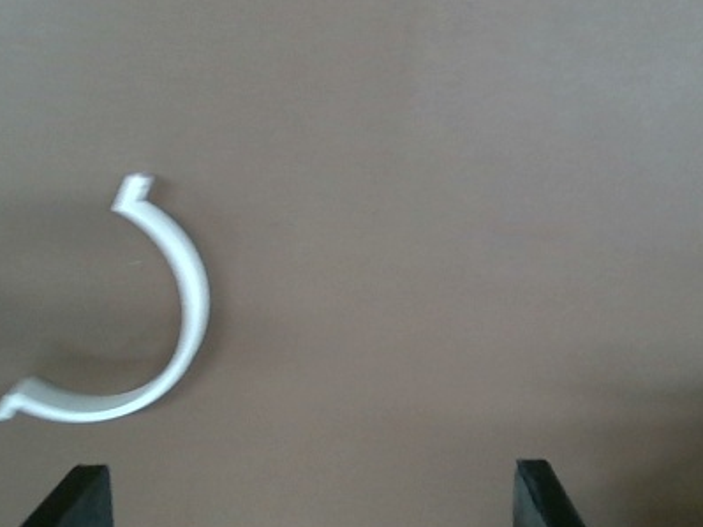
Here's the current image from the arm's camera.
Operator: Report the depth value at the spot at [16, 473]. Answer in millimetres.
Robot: approximately 501 millimetres
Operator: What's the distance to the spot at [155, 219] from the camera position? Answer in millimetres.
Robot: approximately 449 millimetres
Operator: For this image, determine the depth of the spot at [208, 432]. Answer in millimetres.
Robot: approximately 500 millimetres
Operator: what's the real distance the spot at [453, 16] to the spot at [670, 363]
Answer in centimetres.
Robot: approximately 29.6 centimetres
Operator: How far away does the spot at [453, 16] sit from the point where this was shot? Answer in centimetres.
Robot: approximately 44.1 centimetres
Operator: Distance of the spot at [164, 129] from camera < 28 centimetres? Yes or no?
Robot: no
